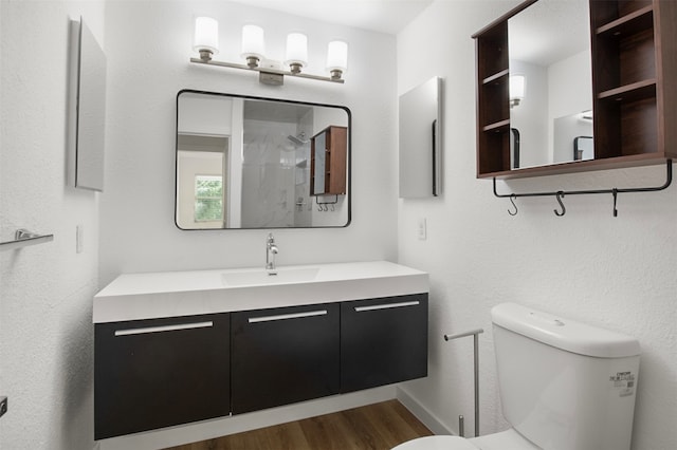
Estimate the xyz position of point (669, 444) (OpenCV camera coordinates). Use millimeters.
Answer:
(924, 613, 1044)

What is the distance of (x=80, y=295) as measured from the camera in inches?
62.6

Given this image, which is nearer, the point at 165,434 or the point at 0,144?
the point at 0,144

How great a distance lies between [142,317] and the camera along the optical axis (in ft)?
4.84

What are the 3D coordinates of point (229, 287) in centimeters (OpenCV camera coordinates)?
(-47, 27, 160)

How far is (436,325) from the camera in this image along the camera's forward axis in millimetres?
2086

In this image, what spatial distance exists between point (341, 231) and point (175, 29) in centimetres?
145

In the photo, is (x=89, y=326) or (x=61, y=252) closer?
(x=61, y=252)

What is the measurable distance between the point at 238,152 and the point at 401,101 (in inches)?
41.7

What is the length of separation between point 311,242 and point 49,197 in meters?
1.34

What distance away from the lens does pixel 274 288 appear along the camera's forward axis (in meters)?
1.66

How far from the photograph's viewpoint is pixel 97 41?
1.73 metres

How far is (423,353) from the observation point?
1958 millimetres

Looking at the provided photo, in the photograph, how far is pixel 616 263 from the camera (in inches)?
46.8

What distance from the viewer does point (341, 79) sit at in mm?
2250

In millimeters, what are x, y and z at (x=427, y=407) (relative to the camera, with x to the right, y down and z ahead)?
(511, 1043, 2137)

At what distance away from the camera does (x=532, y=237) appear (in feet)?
4.88

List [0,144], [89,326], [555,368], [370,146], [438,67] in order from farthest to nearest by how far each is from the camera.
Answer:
1. [370,146]
2. [438,67]
3. [89,326]
4. [555,368]
5. [0,144]

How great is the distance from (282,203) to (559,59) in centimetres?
149

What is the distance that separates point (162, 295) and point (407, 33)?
206 cm

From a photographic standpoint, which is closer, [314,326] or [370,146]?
[314,326]

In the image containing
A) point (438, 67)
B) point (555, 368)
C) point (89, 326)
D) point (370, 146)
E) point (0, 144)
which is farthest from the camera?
point (370, 146)

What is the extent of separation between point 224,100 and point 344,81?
73 centimetres
